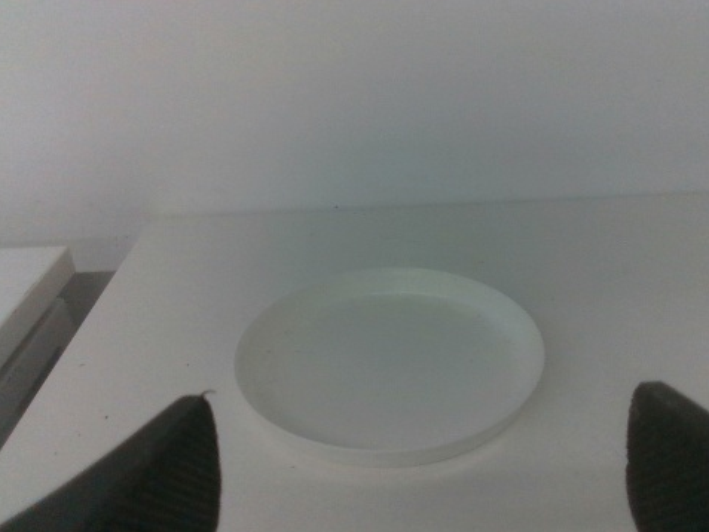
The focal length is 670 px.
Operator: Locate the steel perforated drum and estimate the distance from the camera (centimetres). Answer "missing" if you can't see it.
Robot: missing
